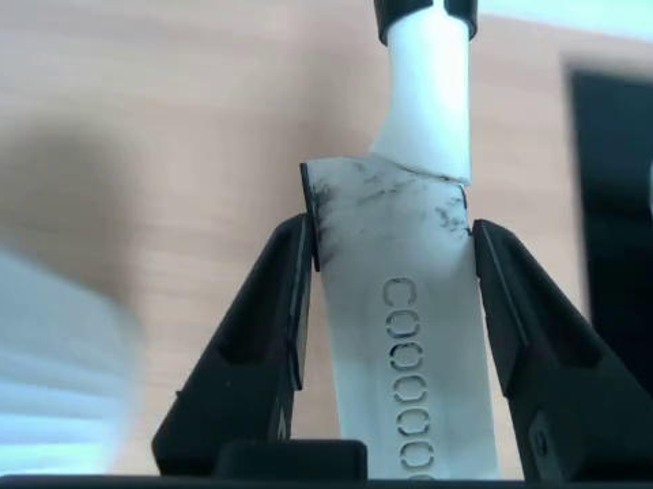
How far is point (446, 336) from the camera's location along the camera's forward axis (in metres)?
0.123

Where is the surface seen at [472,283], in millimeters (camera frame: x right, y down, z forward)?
(42, 11, 124)

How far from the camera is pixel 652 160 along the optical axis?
429mm

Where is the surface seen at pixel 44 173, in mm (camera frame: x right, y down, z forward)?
(-263, -67, 436)

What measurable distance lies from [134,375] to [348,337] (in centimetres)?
28.8

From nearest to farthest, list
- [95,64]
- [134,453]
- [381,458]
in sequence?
[381,458]
[134,453]
[95,64]

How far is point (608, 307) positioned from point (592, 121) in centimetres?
20.6

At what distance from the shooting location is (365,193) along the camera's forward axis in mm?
127

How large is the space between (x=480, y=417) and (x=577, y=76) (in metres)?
0.478

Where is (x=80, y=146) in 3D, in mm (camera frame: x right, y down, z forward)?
(-237, -96, 451)

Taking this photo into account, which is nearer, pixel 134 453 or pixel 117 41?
pixel 134 453

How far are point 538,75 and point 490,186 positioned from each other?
0.508ft

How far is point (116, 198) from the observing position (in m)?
0.419

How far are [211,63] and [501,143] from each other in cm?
32.2

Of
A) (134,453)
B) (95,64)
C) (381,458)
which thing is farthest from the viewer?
(95,64)

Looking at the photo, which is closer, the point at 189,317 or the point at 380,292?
the point at 380,292

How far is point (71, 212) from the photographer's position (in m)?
0.413

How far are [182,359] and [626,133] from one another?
1.583ft

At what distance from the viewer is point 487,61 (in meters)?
0.477

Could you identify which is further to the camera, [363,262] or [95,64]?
[95,64]

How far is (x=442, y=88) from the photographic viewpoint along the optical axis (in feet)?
0.427

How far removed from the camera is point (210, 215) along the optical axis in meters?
0.408

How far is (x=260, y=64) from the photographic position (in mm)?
490
